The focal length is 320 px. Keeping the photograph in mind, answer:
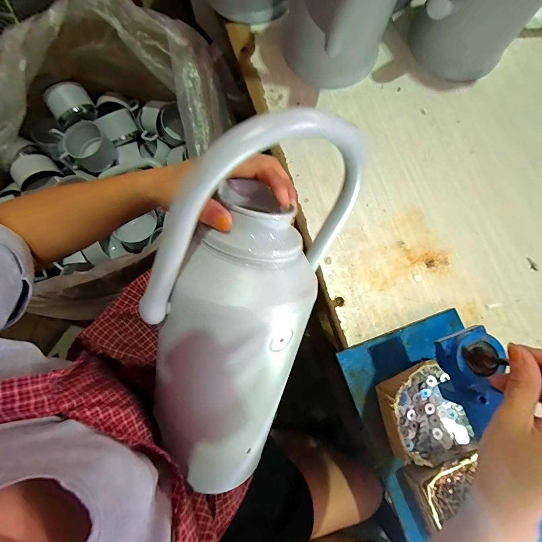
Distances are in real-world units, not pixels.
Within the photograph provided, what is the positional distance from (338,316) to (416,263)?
15.9 centimetres

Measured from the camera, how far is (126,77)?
2.957 ft

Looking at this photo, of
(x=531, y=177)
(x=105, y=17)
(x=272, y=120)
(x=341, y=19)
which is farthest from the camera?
(x=105, y=17)

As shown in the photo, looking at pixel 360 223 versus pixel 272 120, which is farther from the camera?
pixel 360 223

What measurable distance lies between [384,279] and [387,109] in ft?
1.02

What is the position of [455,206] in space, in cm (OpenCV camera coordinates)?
(31.8, -11.2, 54.8)

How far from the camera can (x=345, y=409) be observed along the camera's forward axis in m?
1.08

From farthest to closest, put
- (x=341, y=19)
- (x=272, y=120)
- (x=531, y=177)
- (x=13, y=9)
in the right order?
(x=13, y=9), (x=531, y=177), (x=341, y=19), (x=272, y=120)

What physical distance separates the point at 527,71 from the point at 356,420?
985 mm

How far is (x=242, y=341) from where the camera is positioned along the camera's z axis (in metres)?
0.28

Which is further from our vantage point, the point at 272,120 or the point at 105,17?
the point at 105,17

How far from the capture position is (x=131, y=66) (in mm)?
848

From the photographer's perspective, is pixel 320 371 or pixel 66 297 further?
pixel 320 371

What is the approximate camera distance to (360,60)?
0.55 meters

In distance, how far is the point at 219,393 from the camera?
0.31 meters

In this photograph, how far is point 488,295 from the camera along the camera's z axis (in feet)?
1.70

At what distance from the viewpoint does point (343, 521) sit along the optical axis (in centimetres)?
62.6

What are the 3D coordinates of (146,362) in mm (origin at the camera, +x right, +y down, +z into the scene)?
(-193, 141, 491)

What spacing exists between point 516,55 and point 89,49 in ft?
3.16

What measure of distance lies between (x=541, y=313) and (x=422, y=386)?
245 millimetres

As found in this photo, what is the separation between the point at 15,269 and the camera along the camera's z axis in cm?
33.5

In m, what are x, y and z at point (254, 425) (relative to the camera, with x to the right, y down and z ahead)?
(-0.018, 0.172, 0.352)

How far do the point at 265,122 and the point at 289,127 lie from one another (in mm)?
18
